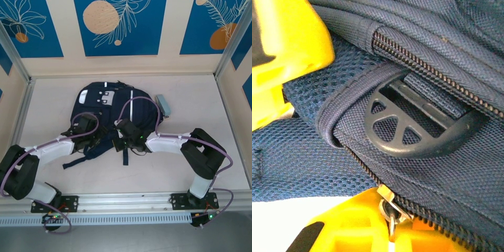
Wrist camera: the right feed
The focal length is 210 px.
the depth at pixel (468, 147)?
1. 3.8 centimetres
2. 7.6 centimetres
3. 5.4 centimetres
2
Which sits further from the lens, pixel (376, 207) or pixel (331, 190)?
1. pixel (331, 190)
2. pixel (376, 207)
1
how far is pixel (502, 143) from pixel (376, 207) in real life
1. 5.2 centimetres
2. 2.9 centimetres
1
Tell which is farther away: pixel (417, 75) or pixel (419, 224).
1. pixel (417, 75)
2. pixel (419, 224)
1
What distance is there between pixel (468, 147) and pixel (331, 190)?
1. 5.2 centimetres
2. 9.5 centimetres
2
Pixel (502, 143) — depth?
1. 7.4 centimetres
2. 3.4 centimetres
1
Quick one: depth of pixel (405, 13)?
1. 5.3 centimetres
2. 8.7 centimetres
2
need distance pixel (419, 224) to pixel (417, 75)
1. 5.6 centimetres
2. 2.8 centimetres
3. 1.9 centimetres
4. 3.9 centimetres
1
